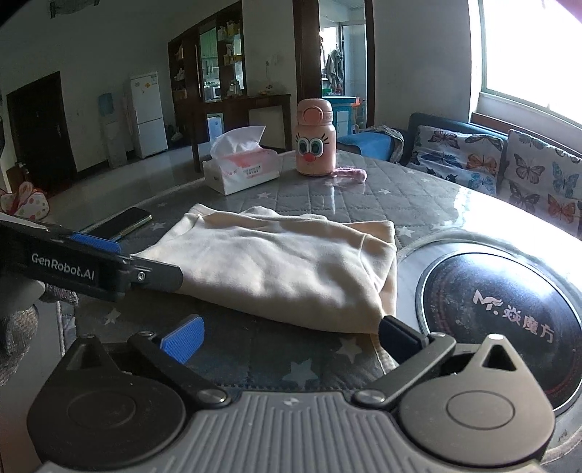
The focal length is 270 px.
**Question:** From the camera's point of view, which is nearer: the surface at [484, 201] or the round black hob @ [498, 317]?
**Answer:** the round black hob @ [498, 317]

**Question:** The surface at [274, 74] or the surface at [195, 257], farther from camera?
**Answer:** the surface at [274, 74]

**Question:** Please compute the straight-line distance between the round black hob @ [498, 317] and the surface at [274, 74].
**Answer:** 2876 mm

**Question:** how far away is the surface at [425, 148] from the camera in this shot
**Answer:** 1474 mm

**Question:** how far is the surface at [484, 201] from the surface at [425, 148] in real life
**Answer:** 1293 mm

